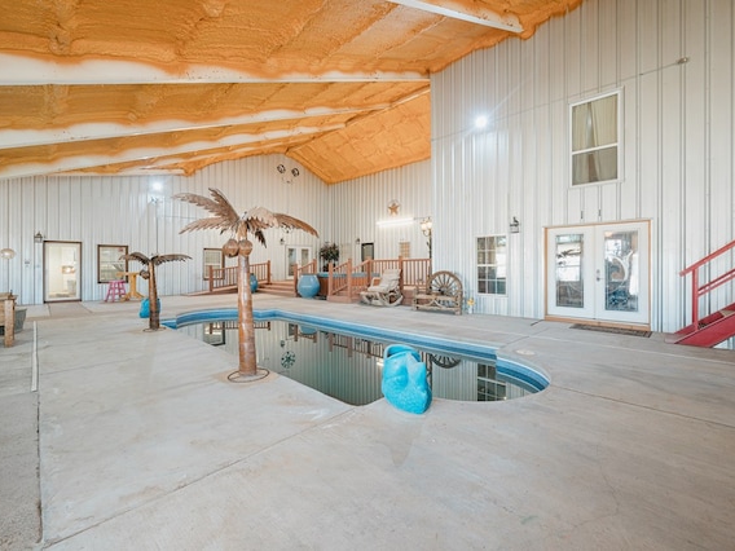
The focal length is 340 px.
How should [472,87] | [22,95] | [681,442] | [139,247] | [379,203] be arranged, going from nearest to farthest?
[681,442]
[22,95]
[472,87]
[139,247]
[379,203]

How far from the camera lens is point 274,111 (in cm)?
770

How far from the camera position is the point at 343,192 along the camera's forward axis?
17627mm

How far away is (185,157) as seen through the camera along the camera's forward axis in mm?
10582

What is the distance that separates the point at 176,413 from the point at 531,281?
6.79 m

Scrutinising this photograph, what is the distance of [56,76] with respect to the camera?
12.2ft

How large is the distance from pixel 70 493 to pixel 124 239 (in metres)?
13.3

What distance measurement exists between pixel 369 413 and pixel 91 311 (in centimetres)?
980

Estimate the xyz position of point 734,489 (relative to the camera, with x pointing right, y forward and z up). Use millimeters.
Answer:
(1848, 1745, -1079)

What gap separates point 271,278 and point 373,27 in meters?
11.9

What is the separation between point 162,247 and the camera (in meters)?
13.4

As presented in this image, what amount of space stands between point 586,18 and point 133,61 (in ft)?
25.3

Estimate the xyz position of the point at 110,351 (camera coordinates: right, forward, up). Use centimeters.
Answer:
(-358, 472, -105)

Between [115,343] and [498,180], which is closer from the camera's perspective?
[115,343]

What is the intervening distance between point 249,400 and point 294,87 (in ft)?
20.1

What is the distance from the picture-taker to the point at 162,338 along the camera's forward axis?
556 cm

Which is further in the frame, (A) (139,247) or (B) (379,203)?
(B) (379,203)

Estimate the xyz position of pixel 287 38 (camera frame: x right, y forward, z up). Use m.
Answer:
(-1.16, 4.96, 3.46)

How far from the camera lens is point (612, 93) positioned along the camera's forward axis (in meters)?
6.25

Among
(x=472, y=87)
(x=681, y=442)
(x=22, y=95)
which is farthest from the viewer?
(x=472, y=87)

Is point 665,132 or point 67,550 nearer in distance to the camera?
point 67,550

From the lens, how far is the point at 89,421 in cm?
259

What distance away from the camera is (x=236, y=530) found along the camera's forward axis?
146cm
